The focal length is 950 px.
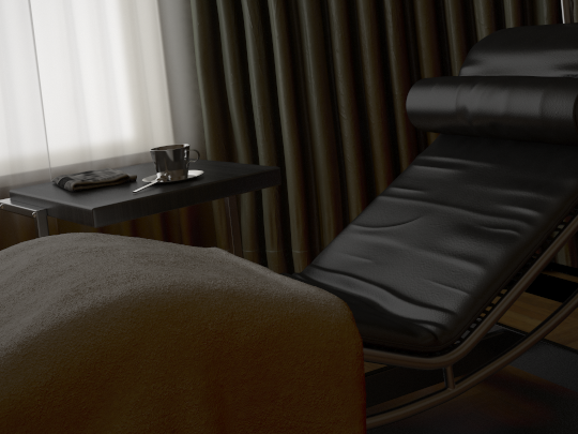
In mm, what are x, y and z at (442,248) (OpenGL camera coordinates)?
(300, -60, -1868)

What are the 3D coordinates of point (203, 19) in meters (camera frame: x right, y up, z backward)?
(-0.29, 0.67, -3.17)

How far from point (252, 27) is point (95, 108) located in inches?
23.4

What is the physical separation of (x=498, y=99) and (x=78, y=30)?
168 centimetres

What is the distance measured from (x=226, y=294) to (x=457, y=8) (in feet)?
5.92

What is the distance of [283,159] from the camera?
3.22 m

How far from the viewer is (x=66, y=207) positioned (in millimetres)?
2181

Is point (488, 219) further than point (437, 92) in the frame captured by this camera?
No

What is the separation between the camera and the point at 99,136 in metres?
3.20

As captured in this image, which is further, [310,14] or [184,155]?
[310,14]

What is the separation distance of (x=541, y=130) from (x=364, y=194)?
4.32 ft

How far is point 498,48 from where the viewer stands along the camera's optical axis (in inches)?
85.5

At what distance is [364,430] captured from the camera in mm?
1528

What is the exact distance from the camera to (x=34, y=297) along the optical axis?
1477 mm

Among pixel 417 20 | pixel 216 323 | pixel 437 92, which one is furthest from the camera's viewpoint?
pixel 417 20

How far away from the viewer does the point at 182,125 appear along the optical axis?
10.8ft

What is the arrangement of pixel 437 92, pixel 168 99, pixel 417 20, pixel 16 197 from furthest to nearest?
pixel 168 99
pixel 417 20
pixel 16 197
pixel 437 92

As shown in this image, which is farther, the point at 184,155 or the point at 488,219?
the point at 184,155

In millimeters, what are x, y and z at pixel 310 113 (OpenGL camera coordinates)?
(72, 341, -3108)

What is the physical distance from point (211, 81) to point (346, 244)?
4.24 feet

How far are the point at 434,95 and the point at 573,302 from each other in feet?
1.93

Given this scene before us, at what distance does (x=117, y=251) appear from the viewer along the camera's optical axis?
169 centimetres

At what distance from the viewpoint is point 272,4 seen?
120 inches
